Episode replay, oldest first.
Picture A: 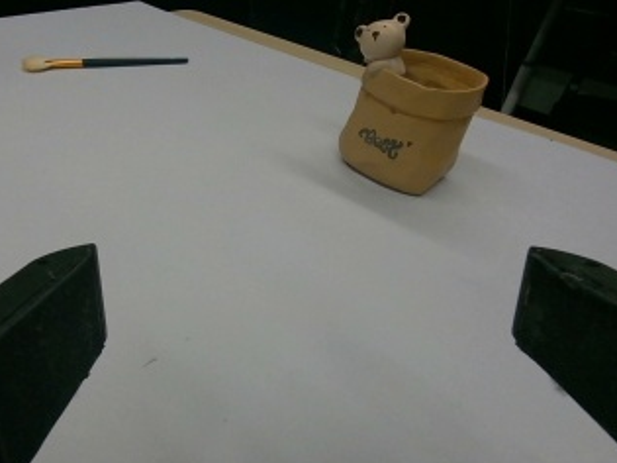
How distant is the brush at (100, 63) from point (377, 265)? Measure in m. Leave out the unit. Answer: 0.363
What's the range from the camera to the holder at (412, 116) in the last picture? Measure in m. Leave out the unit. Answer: 0.272
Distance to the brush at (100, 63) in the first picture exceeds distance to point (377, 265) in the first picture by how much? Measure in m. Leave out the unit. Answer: 0.174
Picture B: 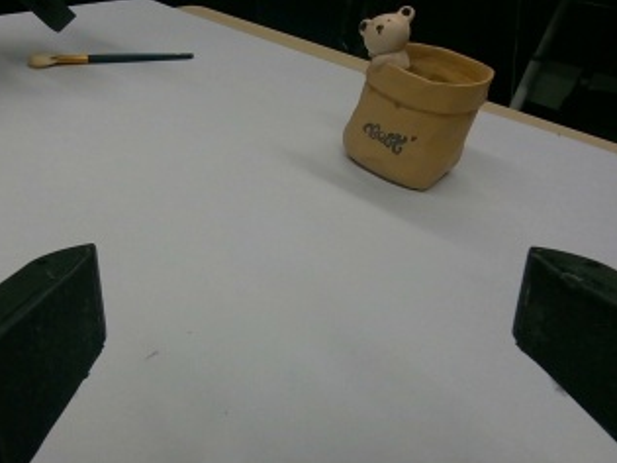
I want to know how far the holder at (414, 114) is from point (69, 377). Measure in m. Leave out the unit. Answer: 0.248
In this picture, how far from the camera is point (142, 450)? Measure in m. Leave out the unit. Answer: 0.151
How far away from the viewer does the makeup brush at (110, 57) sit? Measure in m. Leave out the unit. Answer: 0.425
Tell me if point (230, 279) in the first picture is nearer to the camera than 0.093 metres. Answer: Nope.
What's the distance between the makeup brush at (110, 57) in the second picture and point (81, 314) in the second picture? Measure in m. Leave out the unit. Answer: 0.434
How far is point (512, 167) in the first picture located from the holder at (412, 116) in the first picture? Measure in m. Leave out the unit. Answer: 0.134
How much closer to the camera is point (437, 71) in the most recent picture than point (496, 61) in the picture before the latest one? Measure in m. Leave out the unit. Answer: 1.415
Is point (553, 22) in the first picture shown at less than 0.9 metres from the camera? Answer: Nope.
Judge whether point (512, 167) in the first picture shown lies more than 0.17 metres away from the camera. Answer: Yep.
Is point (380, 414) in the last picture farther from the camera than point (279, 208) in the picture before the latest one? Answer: Nope.
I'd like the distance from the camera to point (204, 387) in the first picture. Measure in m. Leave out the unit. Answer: 0.175
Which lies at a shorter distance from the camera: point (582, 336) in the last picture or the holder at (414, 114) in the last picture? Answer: point (582, 336) in the last picture
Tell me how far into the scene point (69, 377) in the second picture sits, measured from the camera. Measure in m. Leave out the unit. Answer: 0.071
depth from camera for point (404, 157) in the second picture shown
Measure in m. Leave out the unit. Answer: 0.290
